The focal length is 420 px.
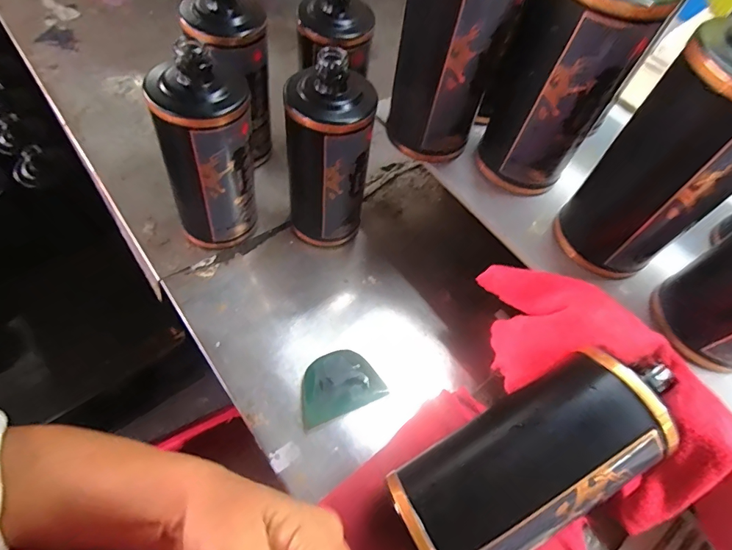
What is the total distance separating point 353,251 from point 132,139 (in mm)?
302

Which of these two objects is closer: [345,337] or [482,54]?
[482,54]

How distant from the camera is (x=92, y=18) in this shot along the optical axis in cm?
62.5

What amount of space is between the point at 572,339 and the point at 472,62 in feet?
0.708

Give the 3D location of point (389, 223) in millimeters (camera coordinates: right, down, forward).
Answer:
(29, -63, 510)

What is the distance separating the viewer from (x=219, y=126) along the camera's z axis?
33.5 cm

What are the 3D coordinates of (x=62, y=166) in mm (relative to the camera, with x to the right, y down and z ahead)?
(-470, -168, 653)

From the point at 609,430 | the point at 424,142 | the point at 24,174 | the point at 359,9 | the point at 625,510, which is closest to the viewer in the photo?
the point at 609,430

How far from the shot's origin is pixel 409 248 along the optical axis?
497 mm

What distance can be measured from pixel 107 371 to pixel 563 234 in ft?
2.331

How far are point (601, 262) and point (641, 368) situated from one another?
87mm

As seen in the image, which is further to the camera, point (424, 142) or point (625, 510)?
point (424, 142)

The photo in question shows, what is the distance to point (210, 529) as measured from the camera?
0.182 m

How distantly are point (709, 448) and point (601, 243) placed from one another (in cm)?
15.2

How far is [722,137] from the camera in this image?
9.36 inches

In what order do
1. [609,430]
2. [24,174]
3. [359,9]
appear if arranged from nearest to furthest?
1. [609,430]
2. [359,9]
3. [24,174]

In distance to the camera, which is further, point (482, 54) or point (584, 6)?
point (482, 54)

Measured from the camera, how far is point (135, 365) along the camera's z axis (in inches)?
27.22

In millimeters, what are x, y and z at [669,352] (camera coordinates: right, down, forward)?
(211, 54, 293)

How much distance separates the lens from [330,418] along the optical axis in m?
0.371

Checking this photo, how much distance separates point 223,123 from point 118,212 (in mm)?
221

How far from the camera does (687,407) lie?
0.268 meters

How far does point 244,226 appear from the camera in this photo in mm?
446
